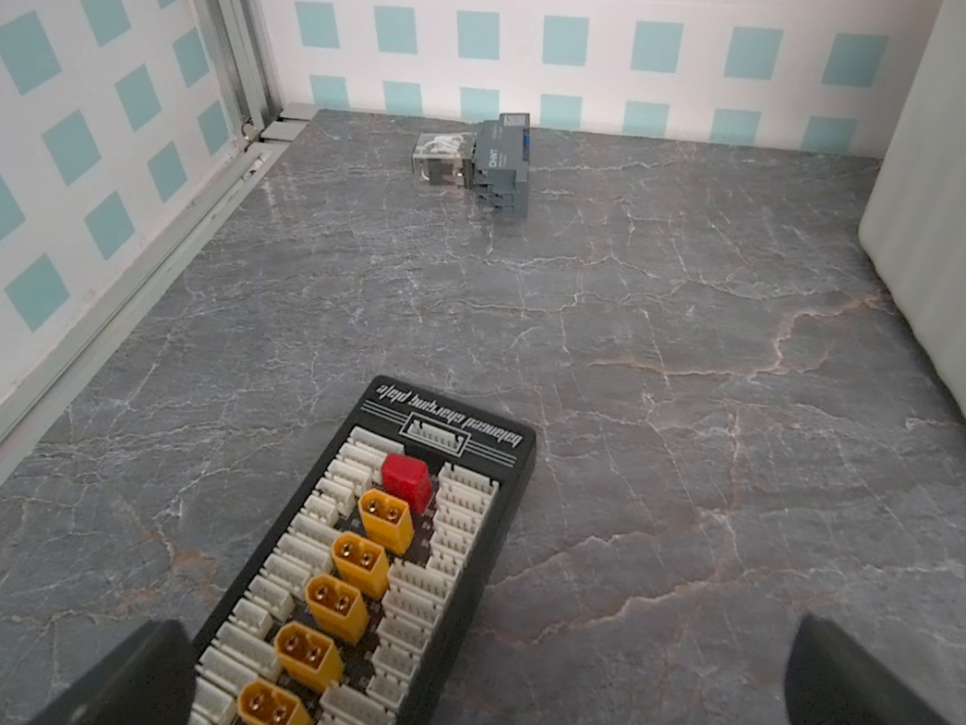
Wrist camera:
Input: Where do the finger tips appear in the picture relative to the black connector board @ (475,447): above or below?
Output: below
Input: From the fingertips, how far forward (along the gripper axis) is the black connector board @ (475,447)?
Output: roughly 11 centimeters
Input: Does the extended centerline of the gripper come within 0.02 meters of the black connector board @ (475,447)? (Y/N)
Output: N
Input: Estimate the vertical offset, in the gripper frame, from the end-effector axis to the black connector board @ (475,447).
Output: 5 centimeters down
